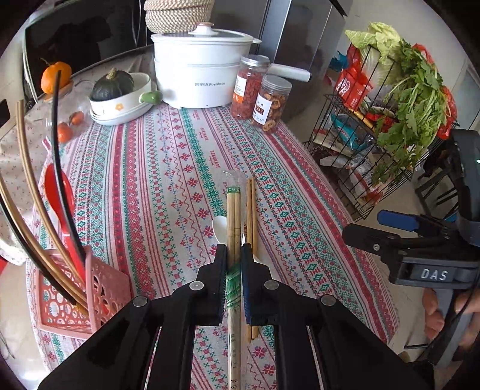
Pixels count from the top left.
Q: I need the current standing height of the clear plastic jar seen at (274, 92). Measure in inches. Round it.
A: 5 inches
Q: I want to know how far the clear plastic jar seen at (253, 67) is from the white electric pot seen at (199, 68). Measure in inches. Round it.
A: 4 inches
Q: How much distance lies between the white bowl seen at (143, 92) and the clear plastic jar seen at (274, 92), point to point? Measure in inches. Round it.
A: 11 inches
